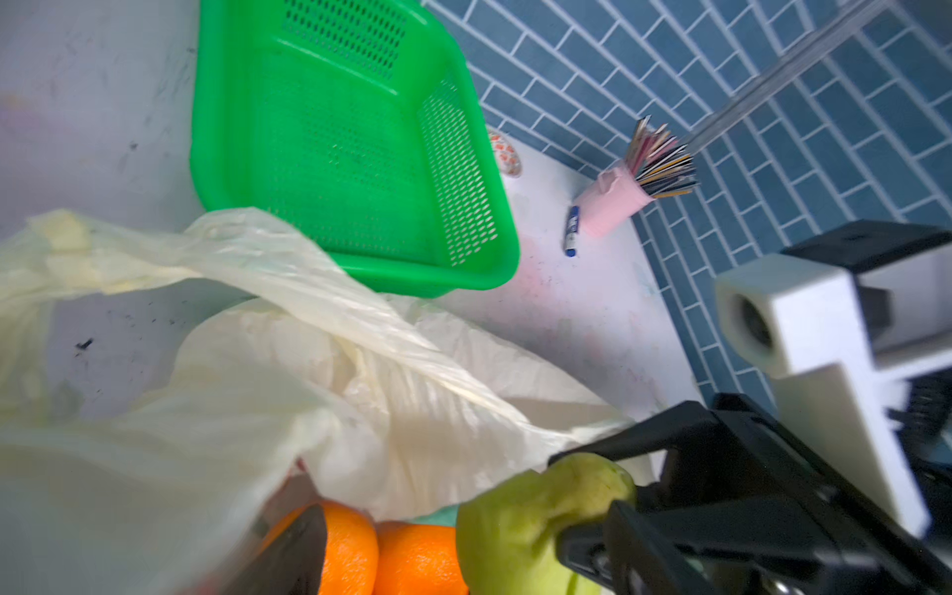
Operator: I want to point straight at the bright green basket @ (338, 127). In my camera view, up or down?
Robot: Shift up, then it points at the bright green basket.
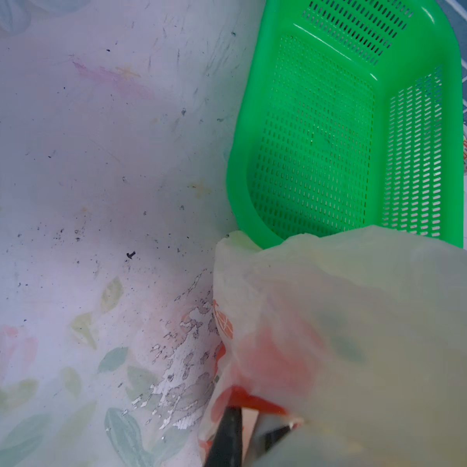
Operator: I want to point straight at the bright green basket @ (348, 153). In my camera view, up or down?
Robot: Shift up, then it points at the bright green basket.
